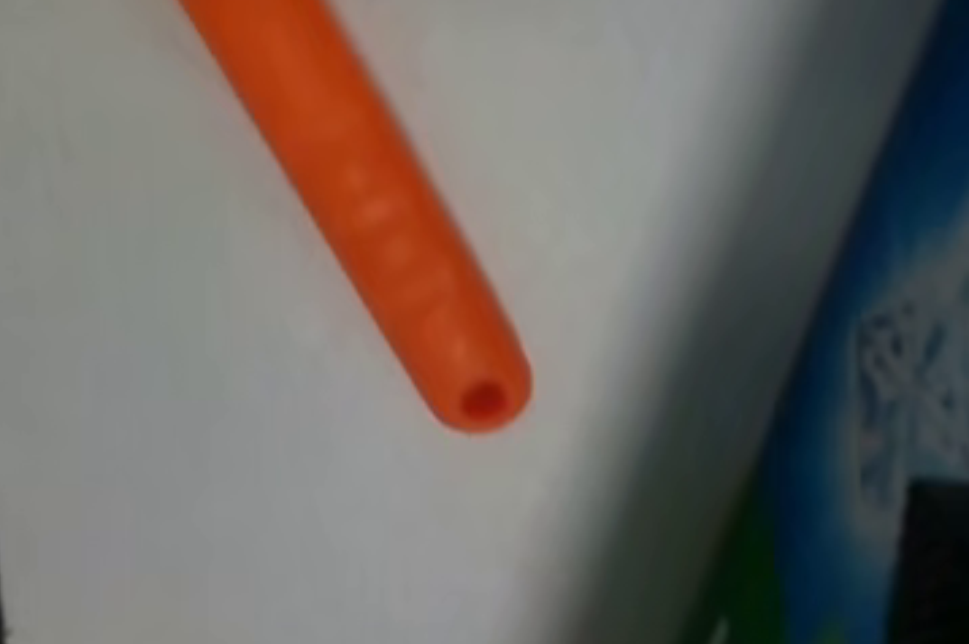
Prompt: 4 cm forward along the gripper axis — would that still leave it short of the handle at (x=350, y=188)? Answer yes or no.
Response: yes

